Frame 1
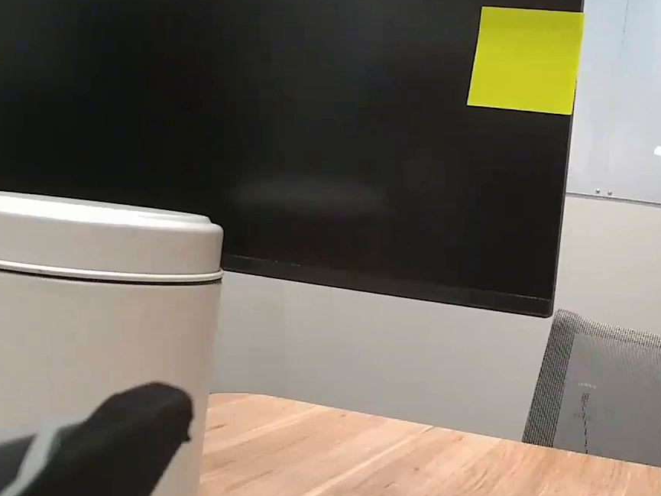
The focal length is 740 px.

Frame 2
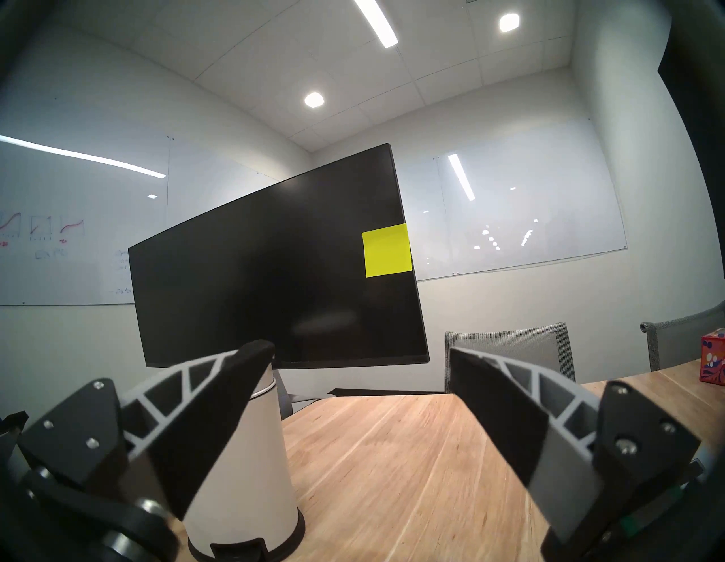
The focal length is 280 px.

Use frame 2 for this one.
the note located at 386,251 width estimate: 75 mm
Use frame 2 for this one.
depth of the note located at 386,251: 439 mm
